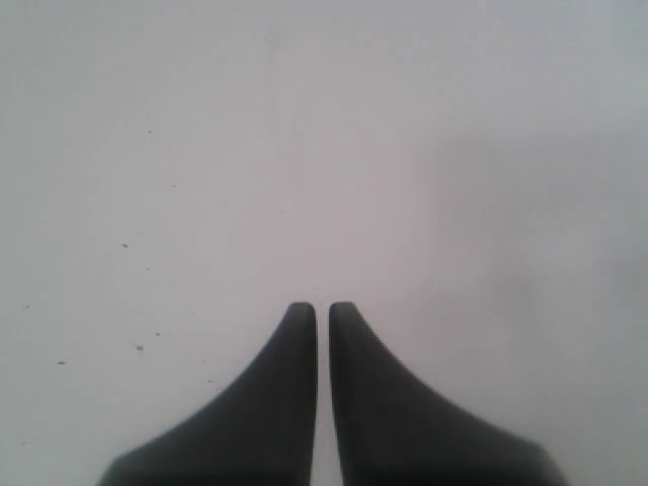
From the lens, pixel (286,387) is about 0.07 meters away.
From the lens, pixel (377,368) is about 0.08 meters away.
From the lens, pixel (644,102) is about 0.24 meters away.
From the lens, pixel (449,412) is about 0.07 meters away.
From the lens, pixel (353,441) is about 0.06 meters away.
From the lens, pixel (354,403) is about 0.07 meters away.
